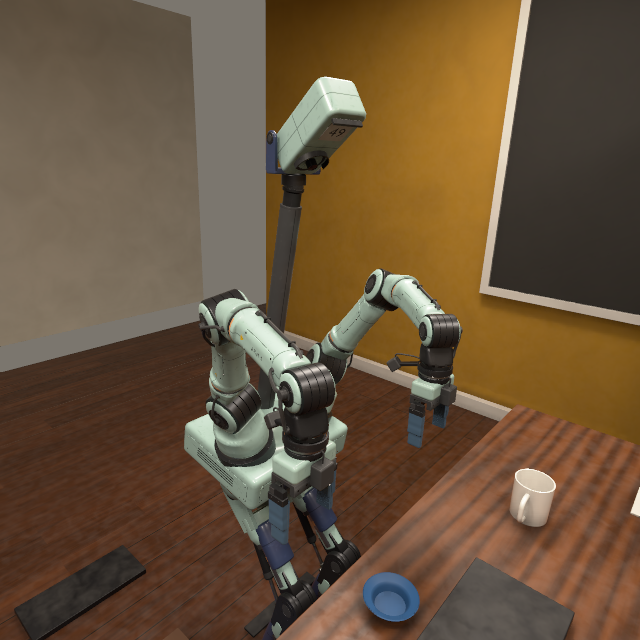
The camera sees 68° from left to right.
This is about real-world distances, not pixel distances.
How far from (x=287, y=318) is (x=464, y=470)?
310.3cm

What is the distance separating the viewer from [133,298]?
186.11 inches

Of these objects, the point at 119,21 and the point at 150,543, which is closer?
the point at 150,543

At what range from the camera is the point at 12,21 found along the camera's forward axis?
11.439 ft

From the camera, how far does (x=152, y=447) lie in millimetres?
2641

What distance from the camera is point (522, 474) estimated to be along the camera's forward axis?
3.586 feet

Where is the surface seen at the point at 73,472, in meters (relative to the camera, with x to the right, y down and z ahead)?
(-1.253, 0.775, 2.412)

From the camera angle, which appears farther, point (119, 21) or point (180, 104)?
point (180, 104)

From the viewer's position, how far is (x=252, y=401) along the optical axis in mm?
1132

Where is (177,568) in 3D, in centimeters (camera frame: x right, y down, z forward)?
(-56.2, 98.0, 187.1)

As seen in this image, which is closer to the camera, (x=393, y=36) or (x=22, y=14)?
(x=393, y=36)

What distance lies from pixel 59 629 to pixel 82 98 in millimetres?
3888

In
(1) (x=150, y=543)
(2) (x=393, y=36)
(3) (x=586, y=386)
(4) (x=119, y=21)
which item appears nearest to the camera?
(1) (x=150, y=543)

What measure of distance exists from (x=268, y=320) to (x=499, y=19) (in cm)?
267.5

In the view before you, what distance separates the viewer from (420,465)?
2.57 metres

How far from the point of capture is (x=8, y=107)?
3589 mm

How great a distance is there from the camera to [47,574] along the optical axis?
182.4 centimetres

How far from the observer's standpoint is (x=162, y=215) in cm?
475.6

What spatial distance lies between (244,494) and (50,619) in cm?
104.3

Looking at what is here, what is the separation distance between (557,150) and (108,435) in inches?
115.65

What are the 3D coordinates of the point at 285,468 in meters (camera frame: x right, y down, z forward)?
(-0.049, 0.212, 0.678)

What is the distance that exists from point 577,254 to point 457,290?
75.2cm

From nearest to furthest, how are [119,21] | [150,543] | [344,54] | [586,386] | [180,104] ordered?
[150,543] < [586,386] < [344,54] < [119,21] < [180,104]
